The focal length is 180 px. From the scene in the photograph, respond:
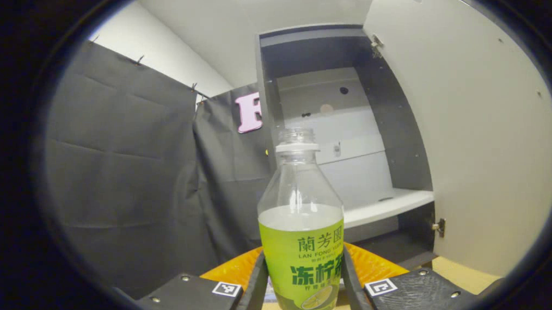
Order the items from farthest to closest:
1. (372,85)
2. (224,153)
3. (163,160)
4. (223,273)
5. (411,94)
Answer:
(224,153)
(163,160)
(372,85)
(411,94)
(223,273)

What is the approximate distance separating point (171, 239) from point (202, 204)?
1.150 feet

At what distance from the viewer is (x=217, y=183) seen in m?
1.04

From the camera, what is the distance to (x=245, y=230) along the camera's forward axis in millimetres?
914

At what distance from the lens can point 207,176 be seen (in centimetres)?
106.3

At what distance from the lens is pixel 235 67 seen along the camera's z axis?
2.47 metres

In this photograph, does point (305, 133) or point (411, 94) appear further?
point (411, 94)

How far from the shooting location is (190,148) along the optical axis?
110.0 cm

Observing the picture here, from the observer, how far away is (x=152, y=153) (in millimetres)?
804

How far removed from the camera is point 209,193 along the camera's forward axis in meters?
1.02

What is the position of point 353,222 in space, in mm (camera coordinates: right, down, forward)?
(162, 166, 322)

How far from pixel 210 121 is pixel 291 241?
4.238 feet

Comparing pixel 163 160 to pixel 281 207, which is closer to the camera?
pixel 281 207

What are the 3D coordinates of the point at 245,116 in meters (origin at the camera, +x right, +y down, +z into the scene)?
(-0.217, -0.304, 1.190)

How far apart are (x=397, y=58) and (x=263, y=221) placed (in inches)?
19.87

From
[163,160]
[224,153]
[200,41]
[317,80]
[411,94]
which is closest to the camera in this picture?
[411,94]

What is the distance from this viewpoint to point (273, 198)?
107mm

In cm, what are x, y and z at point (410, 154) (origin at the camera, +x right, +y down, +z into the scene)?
(39.2, -0.2, 40.2)

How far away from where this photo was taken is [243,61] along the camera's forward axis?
7.654 ft

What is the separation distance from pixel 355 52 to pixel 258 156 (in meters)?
0.82

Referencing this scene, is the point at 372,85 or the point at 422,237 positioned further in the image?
the point at 372,85

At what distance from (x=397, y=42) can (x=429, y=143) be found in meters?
0.31

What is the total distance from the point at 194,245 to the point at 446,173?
113.7cm
